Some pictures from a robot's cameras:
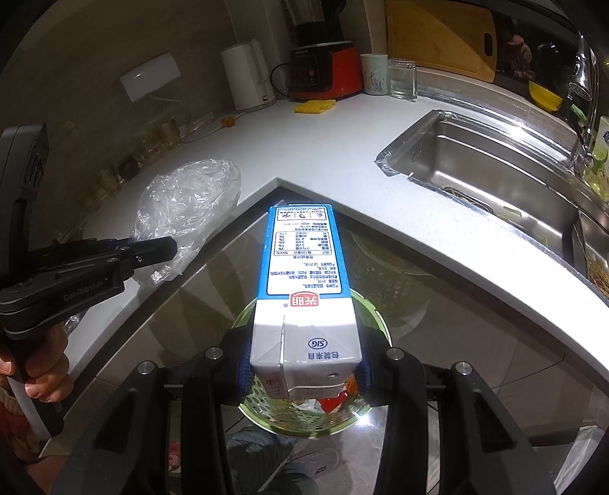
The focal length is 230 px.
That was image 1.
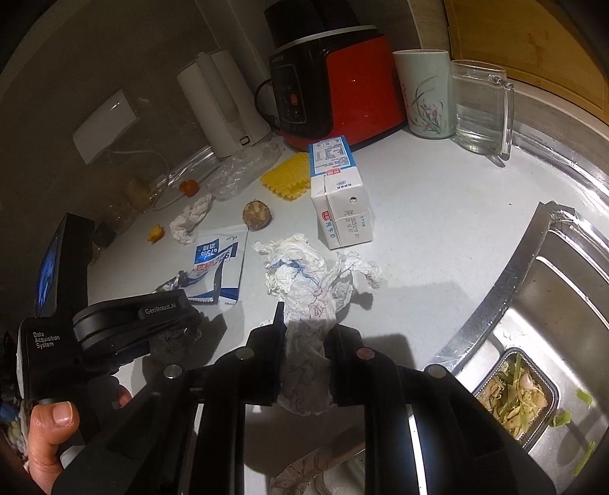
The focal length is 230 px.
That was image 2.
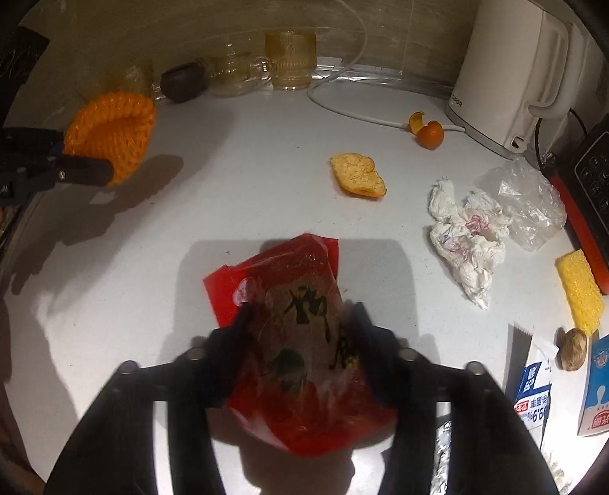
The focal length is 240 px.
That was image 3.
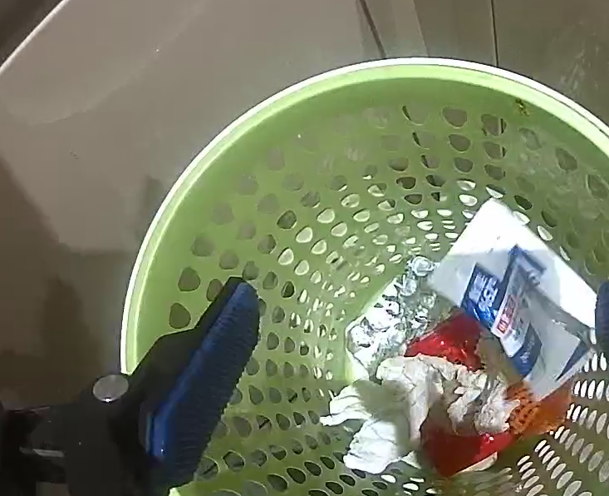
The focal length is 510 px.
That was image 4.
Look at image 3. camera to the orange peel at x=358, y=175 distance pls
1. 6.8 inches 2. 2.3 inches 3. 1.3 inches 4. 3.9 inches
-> 1
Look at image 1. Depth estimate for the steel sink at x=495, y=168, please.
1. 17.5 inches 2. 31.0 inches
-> 1
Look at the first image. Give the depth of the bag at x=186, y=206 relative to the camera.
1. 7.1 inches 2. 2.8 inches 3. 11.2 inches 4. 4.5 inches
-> 1
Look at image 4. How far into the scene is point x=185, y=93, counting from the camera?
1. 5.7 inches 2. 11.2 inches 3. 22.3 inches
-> 2
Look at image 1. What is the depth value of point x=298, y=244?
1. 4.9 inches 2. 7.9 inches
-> 1
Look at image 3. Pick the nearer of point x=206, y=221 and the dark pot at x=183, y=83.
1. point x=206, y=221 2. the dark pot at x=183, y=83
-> 1
